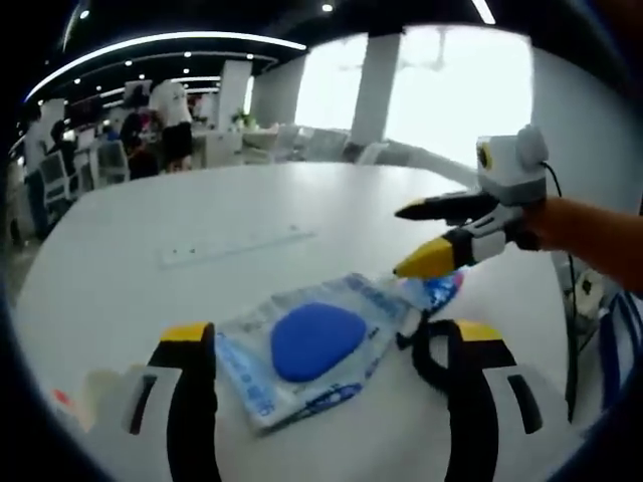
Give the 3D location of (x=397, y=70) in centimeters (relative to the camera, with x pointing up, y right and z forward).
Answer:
(213.2, 87.2, 205.8)

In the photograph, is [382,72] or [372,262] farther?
[382,72]

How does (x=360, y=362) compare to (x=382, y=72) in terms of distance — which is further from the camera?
(x=382, y=72)

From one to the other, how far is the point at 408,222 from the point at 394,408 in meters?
0.46

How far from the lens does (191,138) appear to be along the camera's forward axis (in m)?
1.85

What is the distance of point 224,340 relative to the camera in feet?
0.52

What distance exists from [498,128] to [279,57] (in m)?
4.87

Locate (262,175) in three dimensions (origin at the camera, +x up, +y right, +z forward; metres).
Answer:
(0.214, -0.240, 0.714)

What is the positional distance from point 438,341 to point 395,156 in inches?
101.60

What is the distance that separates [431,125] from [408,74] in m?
0.78

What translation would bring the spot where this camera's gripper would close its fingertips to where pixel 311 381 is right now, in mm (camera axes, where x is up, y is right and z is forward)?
(-81, -14, 35)

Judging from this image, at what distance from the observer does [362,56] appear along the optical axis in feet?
7.96

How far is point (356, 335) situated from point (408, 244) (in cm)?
27.4

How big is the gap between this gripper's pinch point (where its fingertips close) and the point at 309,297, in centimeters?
12.1

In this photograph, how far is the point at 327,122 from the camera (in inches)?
132.35

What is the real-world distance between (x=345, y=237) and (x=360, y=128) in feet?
9.35

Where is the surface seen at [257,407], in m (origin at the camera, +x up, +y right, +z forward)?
(-0.131, -0.055, 0.116)

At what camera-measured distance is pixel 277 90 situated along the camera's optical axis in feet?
13.74

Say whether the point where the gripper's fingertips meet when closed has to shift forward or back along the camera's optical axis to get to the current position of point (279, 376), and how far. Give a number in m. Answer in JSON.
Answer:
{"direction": "forward", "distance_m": 0.029}

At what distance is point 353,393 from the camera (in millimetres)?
154

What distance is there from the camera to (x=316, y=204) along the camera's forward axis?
53.9cm

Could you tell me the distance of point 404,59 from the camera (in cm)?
195.5

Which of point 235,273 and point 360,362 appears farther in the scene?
point 235,273

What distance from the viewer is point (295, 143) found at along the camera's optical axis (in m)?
2.50

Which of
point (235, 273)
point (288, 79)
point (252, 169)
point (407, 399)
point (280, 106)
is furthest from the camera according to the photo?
point (280, 106)

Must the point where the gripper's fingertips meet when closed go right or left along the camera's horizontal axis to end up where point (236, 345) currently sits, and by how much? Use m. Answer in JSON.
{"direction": "left", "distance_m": 0.083}

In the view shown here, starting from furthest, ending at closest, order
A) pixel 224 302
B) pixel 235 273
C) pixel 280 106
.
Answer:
pixel 280 106 → pixel 235 273 → pixel 224 302
